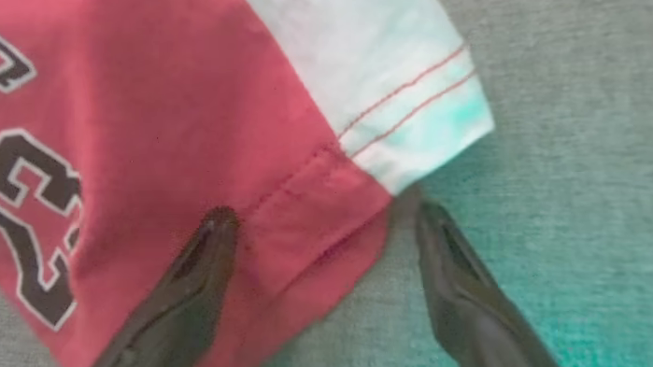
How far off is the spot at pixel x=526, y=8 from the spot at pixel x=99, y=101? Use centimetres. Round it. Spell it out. Ten centimetres
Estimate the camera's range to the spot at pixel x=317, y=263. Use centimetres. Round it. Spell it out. Eleven centimetres
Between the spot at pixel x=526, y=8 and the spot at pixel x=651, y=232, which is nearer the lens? The spot at pixel x=651, y=232
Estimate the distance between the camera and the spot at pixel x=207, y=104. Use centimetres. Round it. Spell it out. Ten centimetres
